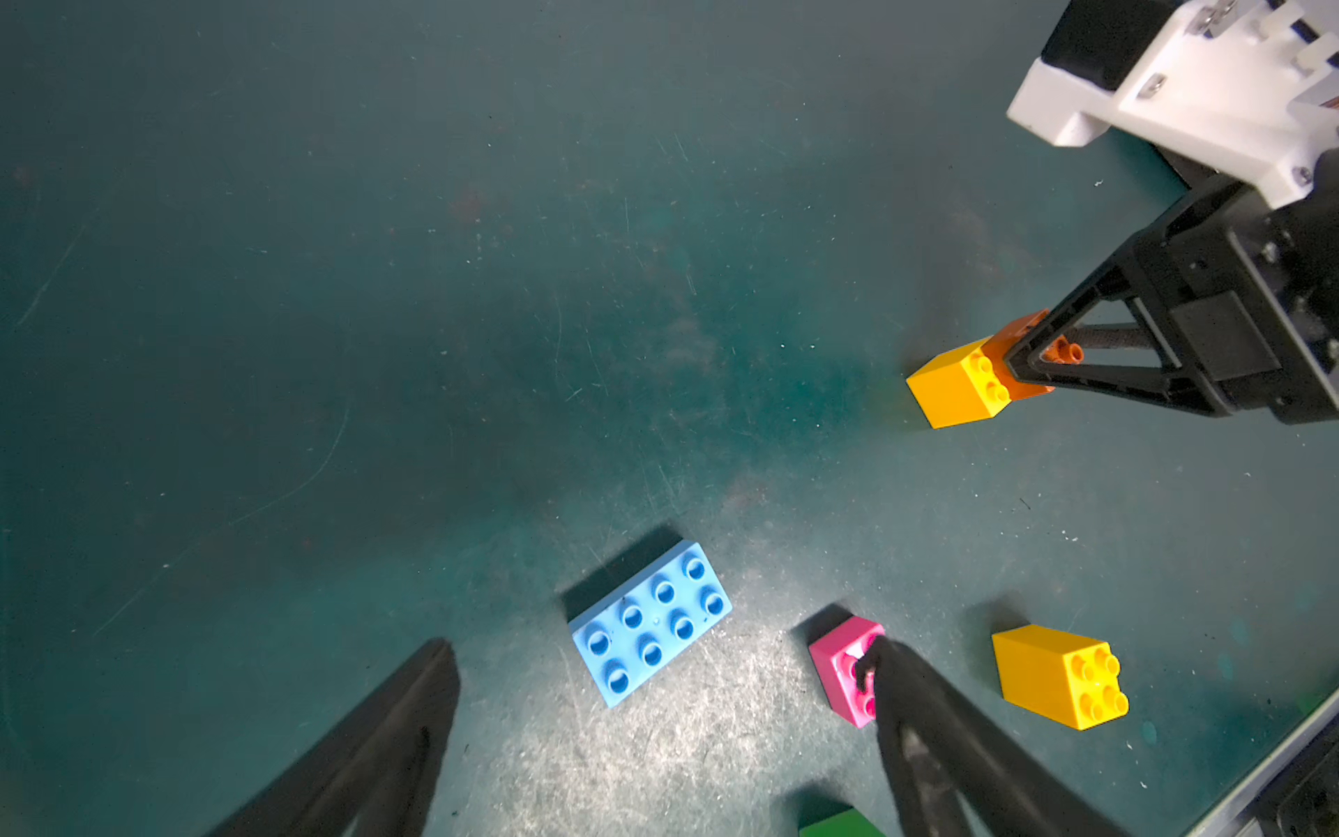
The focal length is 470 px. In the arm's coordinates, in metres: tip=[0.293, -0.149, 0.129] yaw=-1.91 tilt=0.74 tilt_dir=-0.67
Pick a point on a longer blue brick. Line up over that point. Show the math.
Longer blue brick: at (650, 623)
Spot straight below the gripper: (589, 594)
Error right in the picture ~ 0.022 m
Error up in the picture ~ -0.009 m
Picture right, in the arm's axes = (cos(yaw), sin(yaw)) = (cos(-1.91), sin(-1.91)) = (-0.333, -0.943)
Picture up, in the arm's axes = (-sin(yaw), cos(yaw)) = (0.943, -0.333)
Move = error right * picture right + error up * picture up = 0.022 * (-0.333, -0.943) + (-0.009) * (0.943, -0.333) = (-0.016, -0.018) m
Target = tip + move = (0.293, -0.149) + (-0.016, -0.018) = (0.277, -0.167) m
Length of the move = sqrt((-0.016)**2 + (-0.018)**2) = 0.024 m
Lined up before the move (within 0.02 m)? 0.024 >= 0.02, so no
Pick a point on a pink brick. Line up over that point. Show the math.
Pink brick: at (841, 667)
Spot straight below the gripper: (589, 594)
Error right in the picture ~ 0.112 m
Error up in the picture ~ -0.032 m
Picture right, in the arm's axes = (cos(yaw), sin(yaw)) = (cos(-1.91), sin(-1.91)) = (-0.333, -0.943)
Picture up, in the arm's axes = (-sin(yaw), cos(yaw)) = (0.943, -0.333)
Move = error right * picture right + error up * picture up = 0.112 * (-0.333, -0.943) + (-0.032) * (0.943, -0.333) = (-0.067, -0.095) m
Target = tip + move = (0.293, -0.149) + (-0.067, -0.095) = (0.226, -0.244) m
Length of the move = sqrt((-0.067)**2 + (-0.095)**2) = 0.116 m
Lined up before the move (within 0.02 m)? 0.116 >= 0.02, so no
